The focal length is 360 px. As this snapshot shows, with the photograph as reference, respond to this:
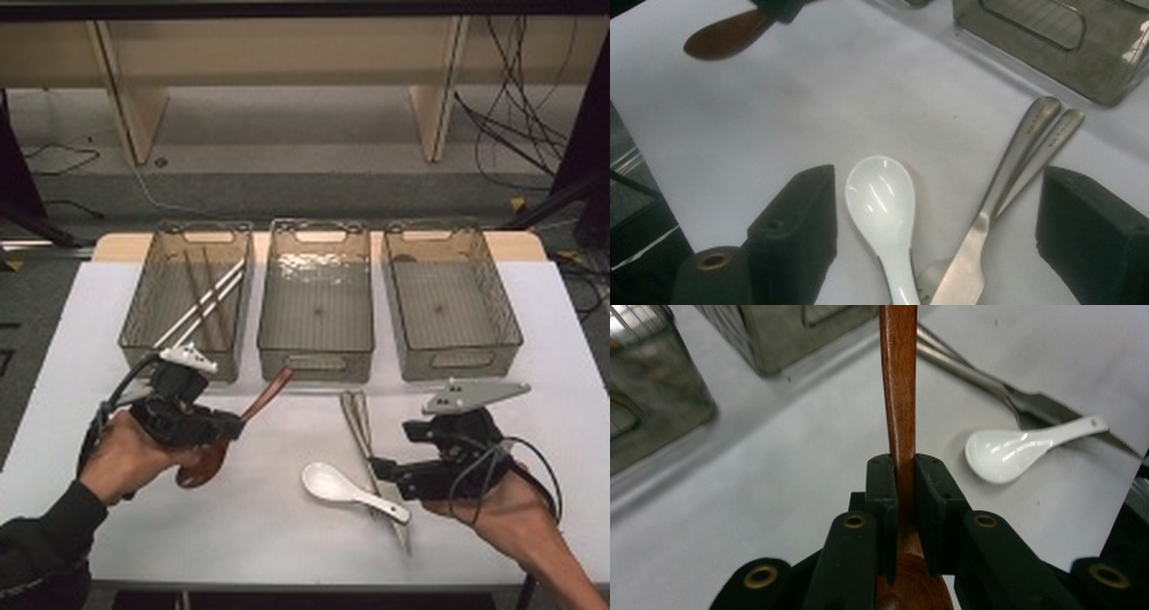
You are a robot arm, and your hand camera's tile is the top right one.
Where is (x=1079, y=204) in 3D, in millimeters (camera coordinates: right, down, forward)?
(46, 12, 78)

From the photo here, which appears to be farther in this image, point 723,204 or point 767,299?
point 723,204

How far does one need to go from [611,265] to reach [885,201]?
32.3cm

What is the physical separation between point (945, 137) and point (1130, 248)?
7.27 inches

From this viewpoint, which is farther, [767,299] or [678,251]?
[678,251]

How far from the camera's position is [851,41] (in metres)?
0.323

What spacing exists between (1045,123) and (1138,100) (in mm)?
66

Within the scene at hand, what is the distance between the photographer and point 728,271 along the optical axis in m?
0.064

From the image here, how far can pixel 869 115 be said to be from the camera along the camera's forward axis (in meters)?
0.273

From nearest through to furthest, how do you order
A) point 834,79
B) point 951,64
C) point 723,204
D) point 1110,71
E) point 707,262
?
point 707,262
point 1110,71
point 723,204
point 951,64
point 834,79

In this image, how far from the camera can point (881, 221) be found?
0.211 meters

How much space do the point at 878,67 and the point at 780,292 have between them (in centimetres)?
24.9

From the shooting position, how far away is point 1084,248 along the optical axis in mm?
77

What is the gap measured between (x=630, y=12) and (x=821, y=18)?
0.807ft

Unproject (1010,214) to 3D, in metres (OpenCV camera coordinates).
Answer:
(0.079, 0.037, 0.206)

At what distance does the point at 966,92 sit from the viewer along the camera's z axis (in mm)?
263

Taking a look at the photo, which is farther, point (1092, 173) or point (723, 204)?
point (723, 204)

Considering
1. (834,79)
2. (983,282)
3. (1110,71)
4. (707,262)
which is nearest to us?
(707,262)

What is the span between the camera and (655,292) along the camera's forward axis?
286 millimetres

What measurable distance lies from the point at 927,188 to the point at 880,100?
8.7 centimetres

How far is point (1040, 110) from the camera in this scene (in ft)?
0.765

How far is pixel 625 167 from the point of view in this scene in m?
1.251

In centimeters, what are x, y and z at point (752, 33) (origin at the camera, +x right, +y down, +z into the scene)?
(-8.2, -7.8, 24.1)
